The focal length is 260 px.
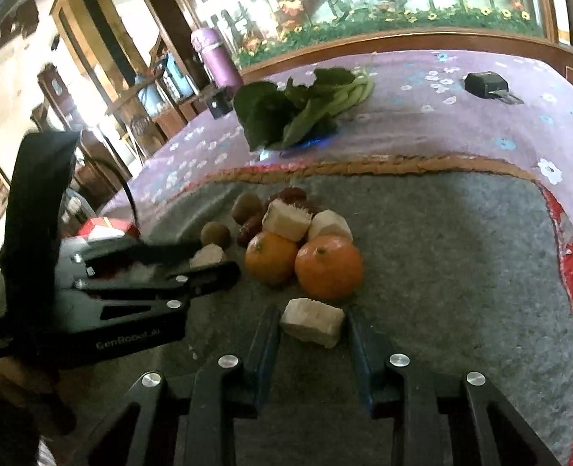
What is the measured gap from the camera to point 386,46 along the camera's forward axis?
907 millimetres

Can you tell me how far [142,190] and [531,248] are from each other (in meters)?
0.54

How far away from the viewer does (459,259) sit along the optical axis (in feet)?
0.39

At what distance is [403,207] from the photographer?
157 millimetres

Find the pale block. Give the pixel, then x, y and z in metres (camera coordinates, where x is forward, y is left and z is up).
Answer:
(313, 322), at (0.110, -0.012, -0.039)

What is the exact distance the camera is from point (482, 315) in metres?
0.09

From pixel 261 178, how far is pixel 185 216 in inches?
3.57

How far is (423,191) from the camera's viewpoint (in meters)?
0.16

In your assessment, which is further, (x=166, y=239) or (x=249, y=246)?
(x=166, y=239)

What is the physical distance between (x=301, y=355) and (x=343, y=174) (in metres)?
0.14

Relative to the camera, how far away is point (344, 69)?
21.4 centimetres

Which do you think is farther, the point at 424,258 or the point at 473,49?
the point at 473,49

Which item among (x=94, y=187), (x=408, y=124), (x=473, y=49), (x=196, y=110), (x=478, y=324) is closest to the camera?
(x=478, y=324)

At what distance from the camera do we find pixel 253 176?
9.93 inches

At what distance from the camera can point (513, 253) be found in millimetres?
103

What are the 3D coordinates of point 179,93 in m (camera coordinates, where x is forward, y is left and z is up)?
(1.612, 0.808, 1.028)

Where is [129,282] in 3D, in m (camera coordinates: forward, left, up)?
(0.121, 0.086, -0.025)

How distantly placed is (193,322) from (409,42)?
129.4 cm
